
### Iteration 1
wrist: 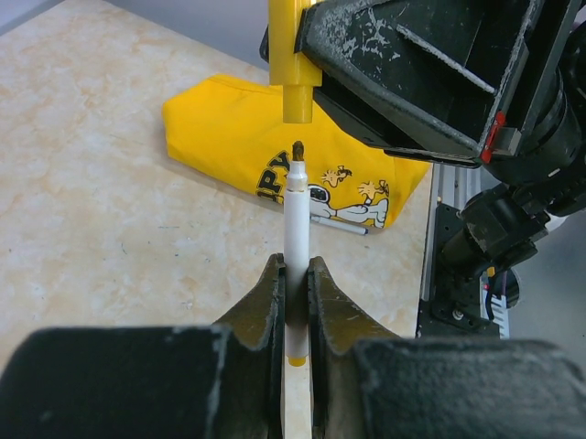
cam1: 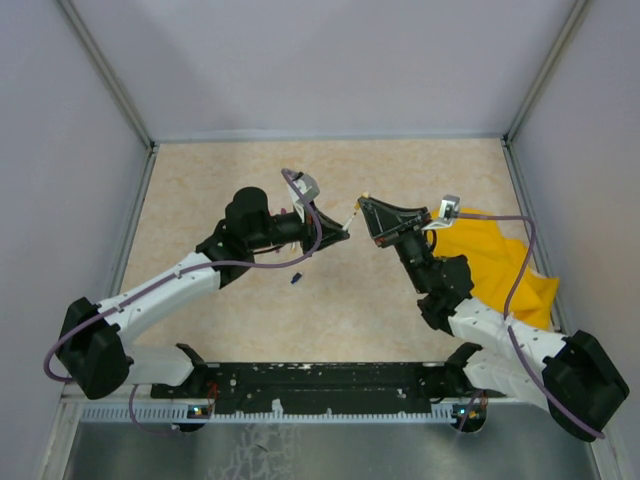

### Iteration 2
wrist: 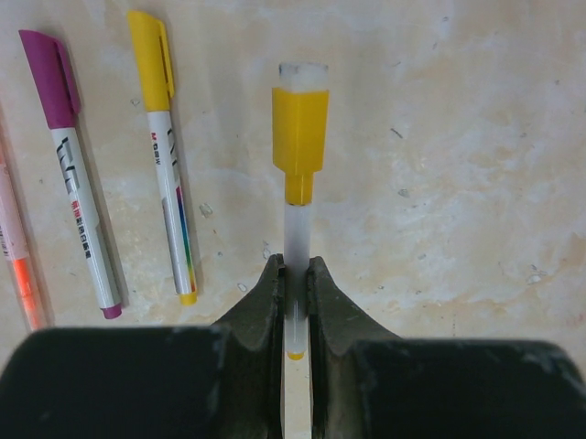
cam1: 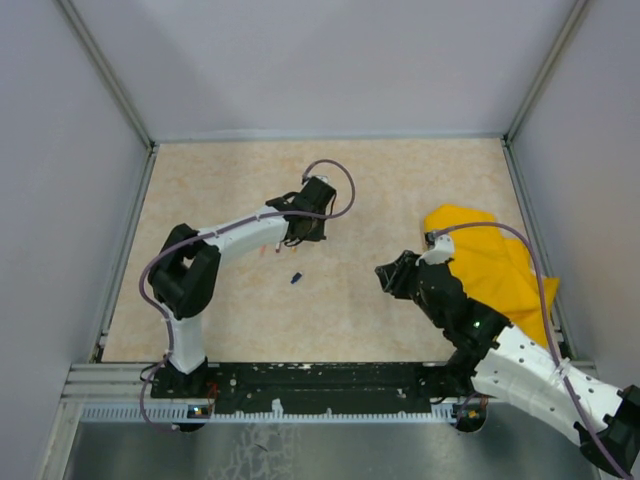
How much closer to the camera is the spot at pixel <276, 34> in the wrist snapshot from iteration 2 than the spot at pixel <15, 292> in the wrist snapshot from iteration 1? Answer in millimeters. 183
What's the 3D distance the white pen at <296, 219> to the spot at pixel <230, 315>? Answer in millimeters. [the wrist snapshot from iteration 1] 43
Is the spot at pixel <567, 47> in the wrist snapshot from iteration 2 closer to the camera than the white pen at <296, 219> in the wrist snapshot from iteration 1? no
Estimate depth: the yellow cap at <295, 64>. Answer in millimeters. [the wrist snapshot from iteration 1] 96
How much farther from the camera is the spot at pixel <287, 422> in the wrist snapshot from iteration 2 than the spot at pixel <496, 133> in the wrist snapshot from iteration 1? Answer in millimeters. 89
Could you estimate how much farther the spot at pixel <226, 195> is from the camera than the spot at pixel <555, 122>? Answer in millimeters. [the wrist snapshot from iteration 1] 296
